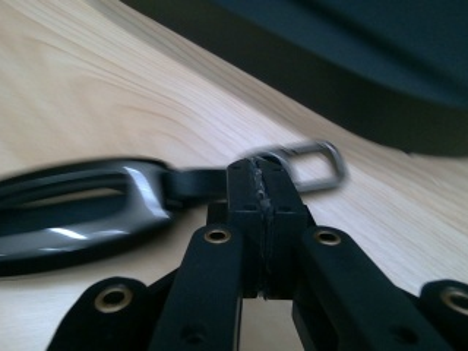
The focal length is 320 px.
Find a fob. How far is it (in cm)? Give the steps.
Pixel: (43, 220)
Edges: (68, 165), (87, 261)
Apparent size = √((87 − 68)² + (261 − 165)²) = 98 px
Physical size ≈ 3.6 cm
Distance from the camera = focal length × physical size / apparent size = 320 × 3.6 / 98 = 11.8 cm
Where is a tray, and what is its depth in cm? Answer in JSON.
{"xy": [392, 110], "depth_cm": 11.5}
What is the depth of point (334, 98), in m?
0.127
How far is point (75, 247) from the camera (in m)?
0.104
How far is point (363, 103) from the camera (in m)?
0.119
